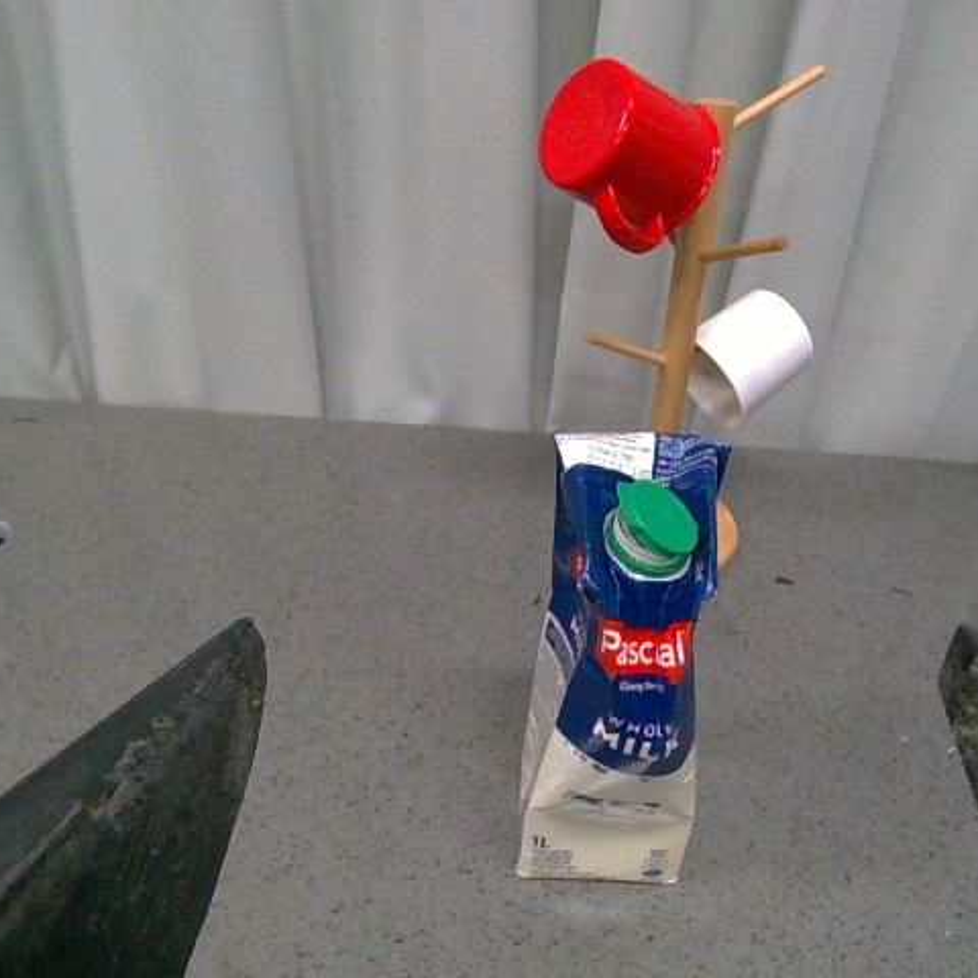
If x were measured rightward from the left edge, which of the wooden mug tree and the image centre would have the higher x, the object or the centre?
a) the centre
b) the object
b)
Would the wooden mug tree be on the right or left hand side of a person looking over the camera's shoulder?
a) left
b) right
b)
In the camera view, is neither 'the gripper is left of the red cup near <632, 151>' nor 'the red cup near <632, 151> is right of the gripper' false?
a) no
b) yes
b)
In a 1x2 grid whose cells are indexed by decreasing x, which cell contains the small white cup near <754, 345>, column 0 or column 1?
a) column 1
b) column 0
b)
